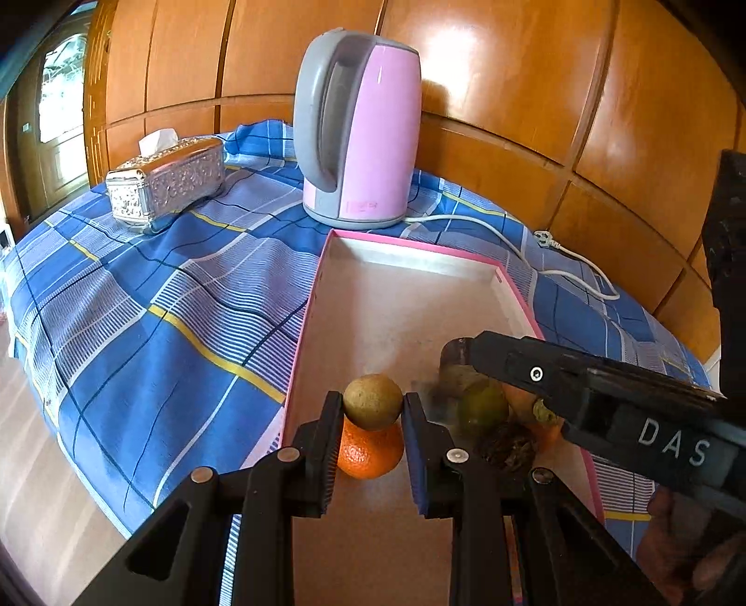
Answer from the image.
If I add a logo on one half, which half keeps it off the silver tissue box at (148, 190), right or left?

Right.

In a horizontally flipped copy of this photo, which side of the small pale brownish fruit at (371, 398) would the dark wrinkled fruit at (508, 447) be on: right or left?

Left.

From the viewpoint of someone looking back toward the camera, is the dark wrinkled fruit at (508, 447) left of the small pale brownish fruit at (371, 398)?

Yes.

